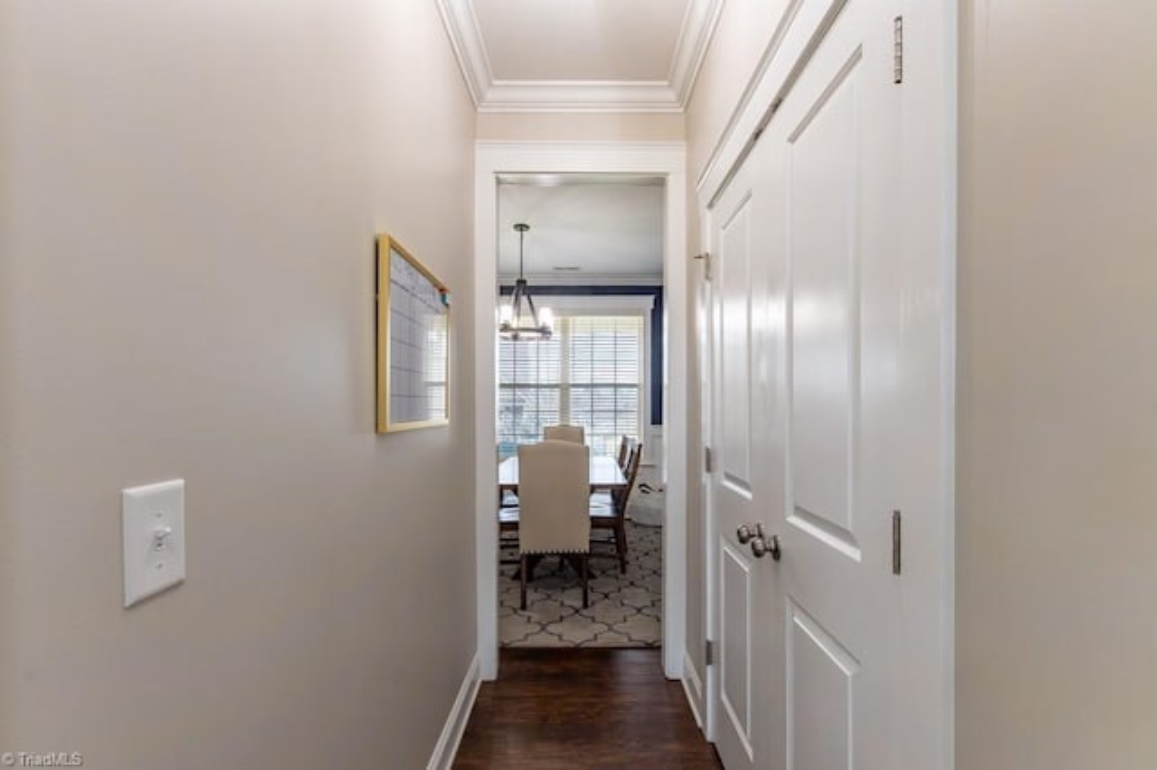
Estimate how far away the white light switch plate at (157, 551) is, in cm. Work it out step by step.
Edge pixels: (153, 482), (154, 595)
True size ≈ 12.5 cm
Size in the image = √((154 − 153)² + (595 − 482)²) = 113 px
Focal length ≈ 570 px
Depth = focal length × true size ÷ size in the image = 570 × 12.5 ÷ 113 = 63.1 cm
